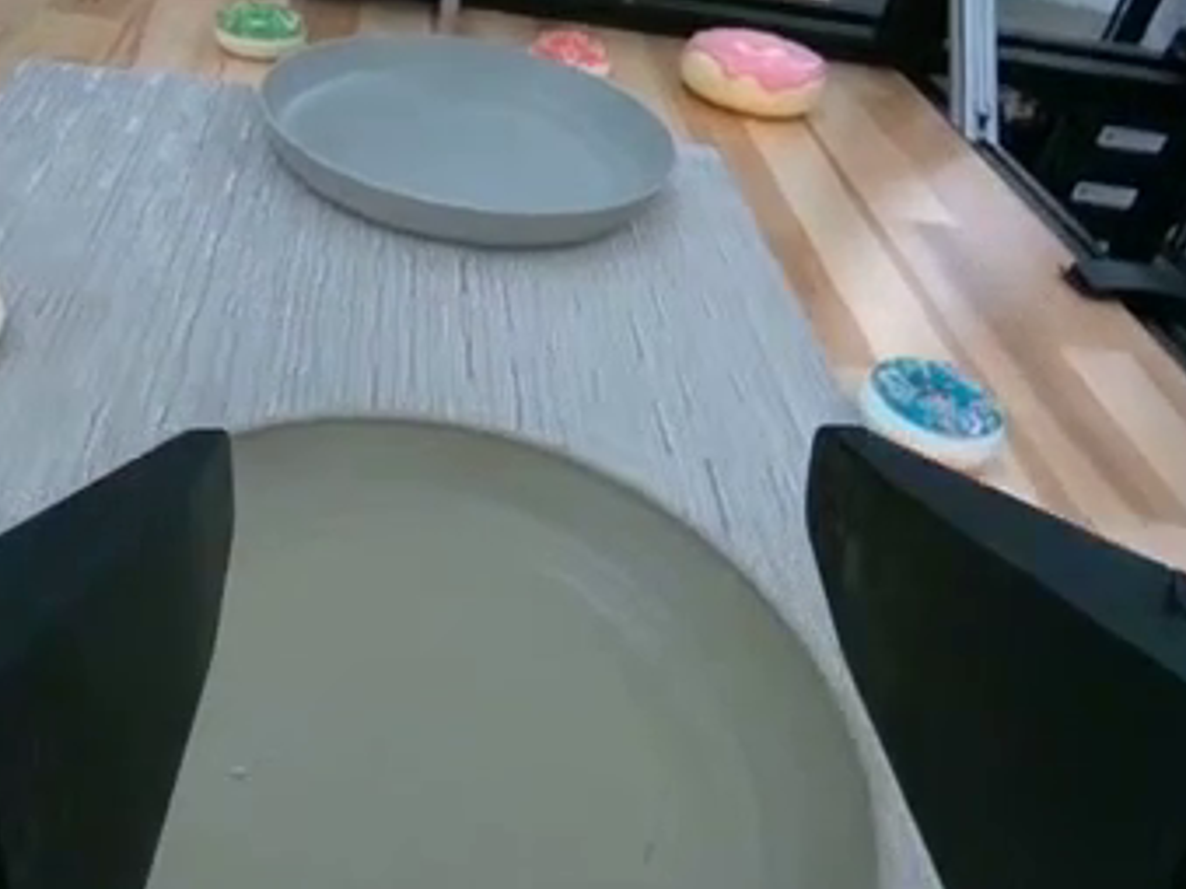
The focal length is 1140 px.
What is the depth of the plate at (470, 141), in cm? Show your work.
Actual span ≈ 19.1 cm
Edges: (267, 112), (669, 170)
Span in the image = √((669 − 267)² + (170 − 112)²) = 406 px
Depth = focal length × actual span ÷ span in the image = 1140 × 19.1 ÷ 406 = 53.6 cm
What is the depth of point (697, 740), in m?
0.27
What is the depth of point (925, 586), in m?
0.09
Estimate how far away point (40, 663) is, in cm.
6.6
